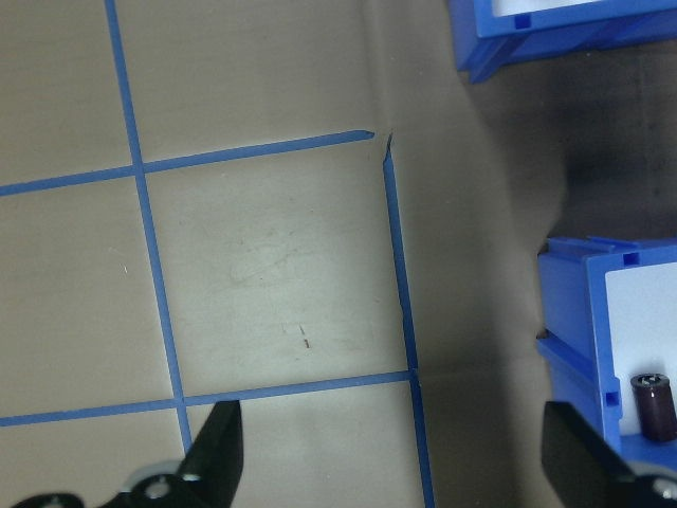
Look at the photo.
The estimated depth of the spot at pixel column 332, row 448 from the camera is 500 millimetres.
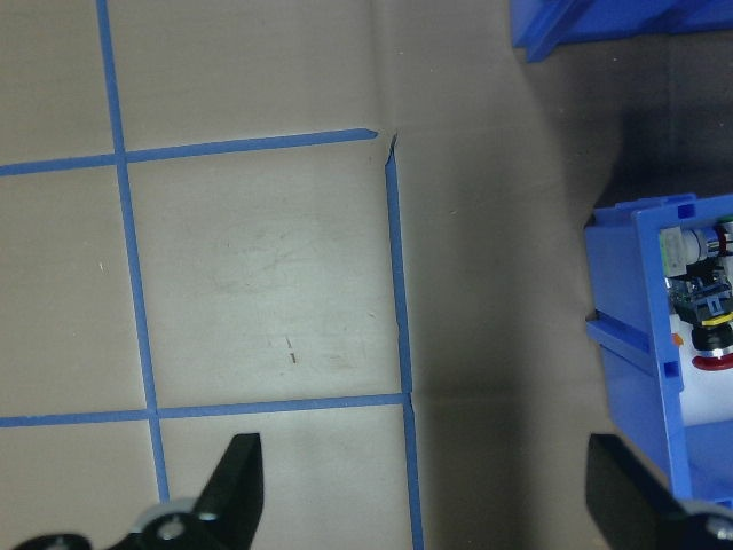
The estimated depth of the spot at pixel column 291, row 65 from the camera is 459 millimetres.
